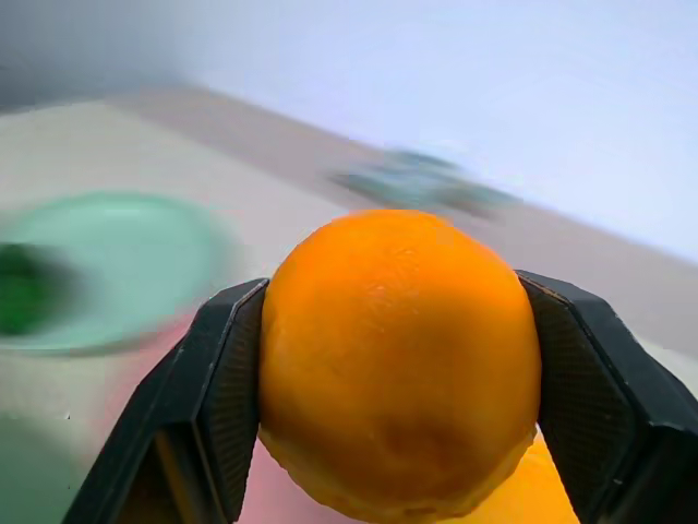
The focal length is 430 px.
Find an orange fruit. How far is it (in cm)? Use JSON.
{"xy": [400, 355], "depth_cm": 7.1}
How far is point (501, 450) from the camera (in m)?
0.072
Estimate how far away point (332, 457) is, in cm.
7.2
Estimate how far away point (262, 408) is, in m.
0.079
